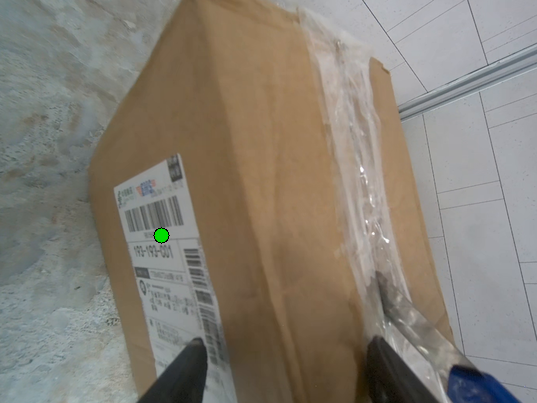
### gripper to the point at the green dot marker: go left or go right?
left

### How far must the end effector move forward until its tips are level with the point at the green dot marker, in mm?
26

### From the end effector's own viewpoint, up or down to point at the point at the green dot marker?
up

